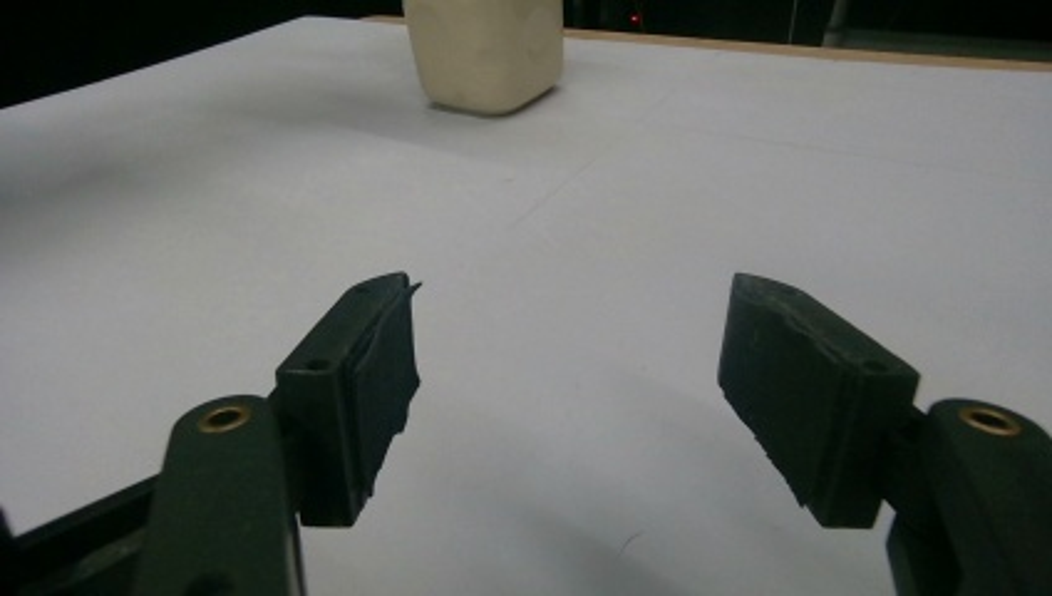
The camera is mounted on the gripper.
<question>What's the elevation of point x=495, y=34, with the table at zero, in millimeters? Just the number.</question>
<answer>50</answer>
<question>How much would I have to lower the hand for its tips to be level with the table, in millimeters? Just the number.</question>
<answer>53</answer>
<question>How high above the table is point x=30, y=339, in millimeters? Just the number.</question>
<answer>0</answer>
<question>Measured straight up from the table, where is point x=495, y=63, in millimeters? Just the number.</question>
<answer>34</answer>
